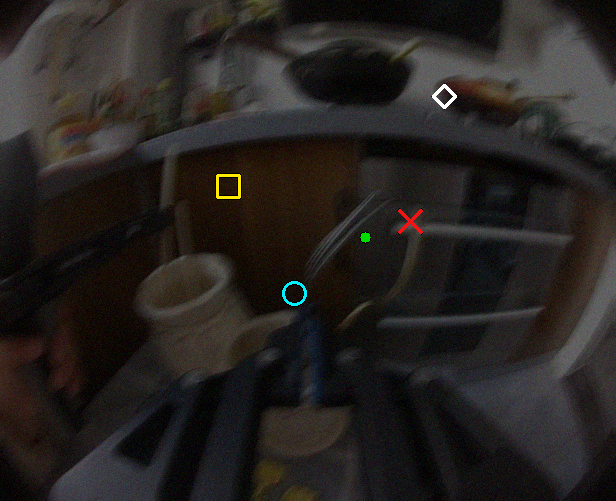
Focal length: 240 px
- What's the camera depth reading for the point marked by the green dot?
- Roughly 0.426 m
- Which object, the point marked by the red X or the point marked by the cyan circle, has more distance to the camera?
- The point marked by the cyan circle
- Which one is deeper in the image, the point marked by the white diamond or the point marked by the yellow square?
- The point marked by the white diamond
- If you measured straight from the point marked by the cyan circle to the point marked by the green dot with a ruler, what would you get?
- Roughly 0.197 m
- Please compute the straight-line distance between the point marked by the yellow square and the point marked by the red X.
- Roughly 0.343 m
